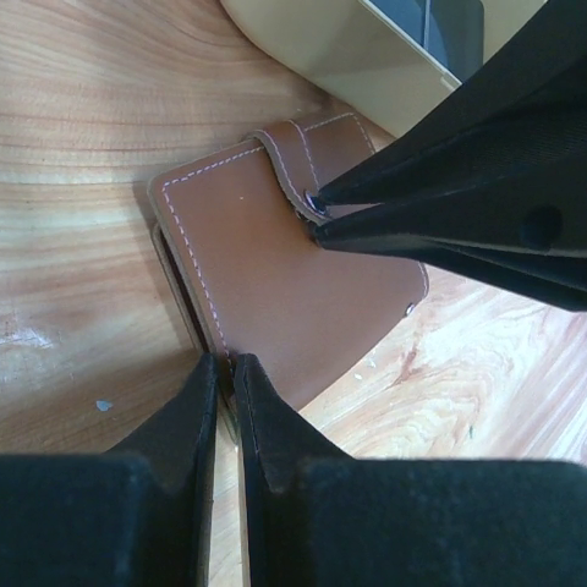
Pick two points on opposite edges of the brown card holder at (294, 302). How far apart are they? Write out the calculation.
True size ≈ 8.0 cm
Edge pixels: (241, 144), (338, 376)
Size in pixels = √((338 - 241)² + (376 - 144)²) = 251 px
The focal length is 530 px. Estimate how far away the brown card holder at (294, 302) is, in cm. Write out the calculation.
Depth = focal length × true size / size in pixels = 530 × 8.0 / 251 = 16.9 cm
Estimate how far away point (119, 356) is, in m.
0.135
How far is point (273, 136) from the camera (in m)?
0.164
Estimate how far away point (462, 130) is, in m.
0.114
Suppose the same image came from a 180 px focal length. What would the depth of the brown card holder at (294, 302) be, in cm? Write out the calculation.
Depth = focal length × true size / size in pixels = 180 × 8.0 / 251 = 5.7 cm
